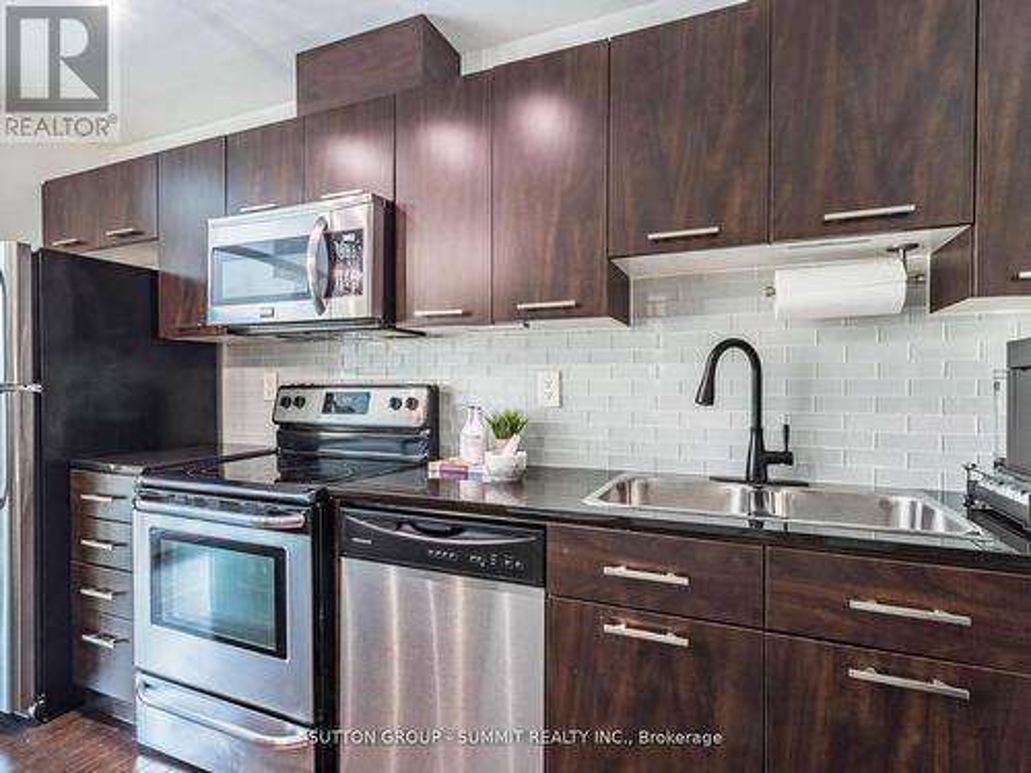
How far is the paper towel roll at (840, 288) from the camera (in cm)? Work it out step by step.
Edges: (773, 293), (907, 285)
Real size ≈ 35.6 cm
Size in the image = √((907 - 773)² + (293 - 285)²) = 134 px
Focal length ≈ 570 px
Distance from the camera = focal length × real size / size in the image = 570 × 35.6 / 134 = 151.4 cm
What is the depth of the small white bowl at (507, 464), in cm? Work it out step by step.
Edges: (482, 466), (526, 466)
Real size ≈ 13.7 cm
Size in the image = 526 - 482 = 44 px
Distance from the camera = focal length × real size / size in the image = 570 × 13.7 / 44 = 177.5 cm
